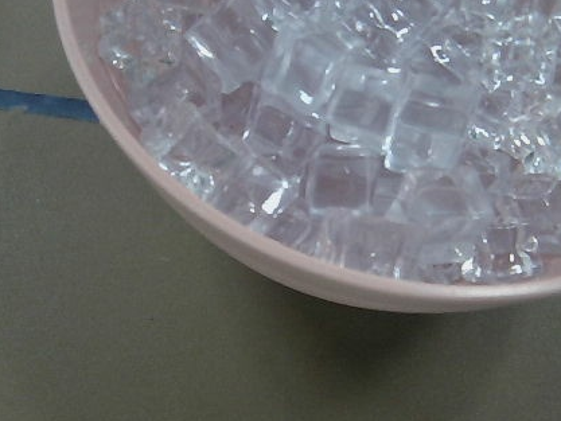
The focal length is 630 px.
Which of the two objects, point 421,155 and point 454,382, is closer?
point 421,155

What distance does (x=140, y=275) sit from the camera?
0.767 feet

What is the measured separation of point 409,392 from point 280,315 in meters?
0.054

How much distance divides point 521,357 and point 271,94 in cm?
13.3

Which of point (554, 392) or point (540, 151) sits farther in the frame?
point (554, 392)

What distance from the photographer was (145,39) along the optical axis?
19.6cm

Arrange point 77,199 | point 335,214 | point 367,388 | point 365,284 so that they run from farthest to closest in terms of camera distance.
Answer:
point 77,199, point 367,388, point 335,214, point 365,284

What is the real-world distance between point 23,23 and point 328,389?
0.204 meters

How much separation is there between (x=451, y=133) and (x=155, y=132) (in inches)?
3.56

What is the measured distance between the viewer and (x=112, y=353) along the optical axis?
0.726ft

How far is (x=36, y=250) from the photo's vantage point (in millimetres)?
235

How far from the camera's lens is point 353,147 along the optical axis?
0.195m

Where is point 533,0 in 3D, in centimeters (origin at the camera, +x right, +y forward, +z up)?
(8.9, 22.5, 7.4)

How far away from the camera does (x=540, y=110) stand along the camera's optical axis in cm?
20.4

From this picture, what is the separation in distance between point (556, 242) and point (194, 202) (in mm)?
117

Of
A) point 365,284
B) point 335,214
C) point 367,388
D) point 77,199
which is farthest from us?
point 77,199

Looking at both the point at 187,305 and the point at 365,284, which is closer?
the point at 365,284

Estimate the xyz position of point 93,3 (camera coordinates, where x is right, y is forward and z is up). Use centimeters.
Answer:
(-5.5, 18.7, 6.1)

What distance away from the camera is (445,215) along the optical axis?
7.28 inches

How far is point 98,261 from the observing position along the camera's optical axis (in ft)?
0.770

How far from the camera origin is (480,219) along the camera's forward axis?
0.186 m

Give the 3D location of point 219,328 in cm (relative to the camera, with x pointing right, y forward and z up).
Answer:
(-2.2, 22.7, -4.3)

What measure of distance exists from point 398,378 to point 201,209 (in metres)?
0.121
